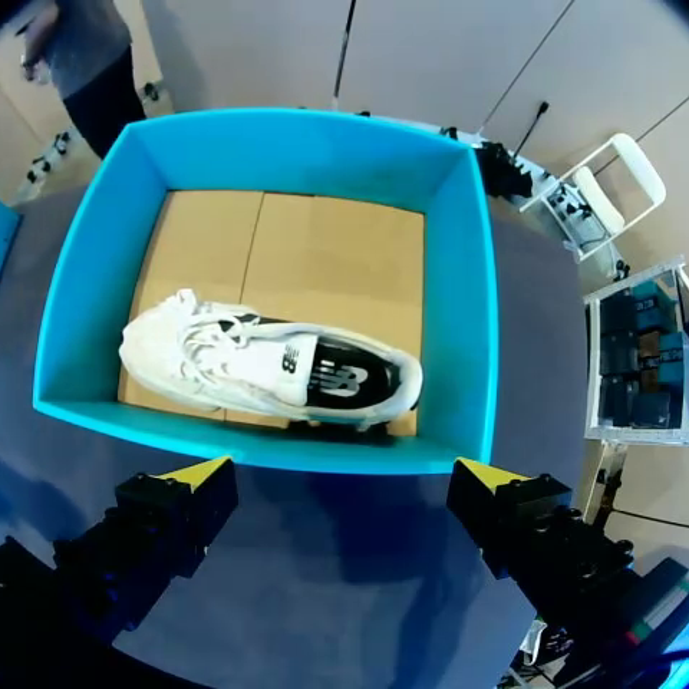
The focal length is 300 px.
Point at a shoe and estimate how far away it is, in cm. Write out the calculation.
Location: (207, 355)
Endpoints: (259, 412), (282, 321)
Apparent size = sqrt((282 - 259)^2 + (412 - 321)^2) = 94 px
Real size ≈ 7.0 cm
Depth = focal length * real size / apparent size = 300 * 7.0 / 94 = 22.3 cm
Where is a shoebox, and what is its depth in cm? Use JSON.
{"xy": [326, 264], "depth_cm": 33.8}
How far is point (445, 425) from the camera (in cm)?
26.2
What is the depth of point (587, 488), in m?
1.168
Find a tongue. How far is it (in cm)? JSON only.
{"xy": [272, 365], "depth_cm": 21.7}
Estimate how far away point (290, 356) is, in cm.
21.7
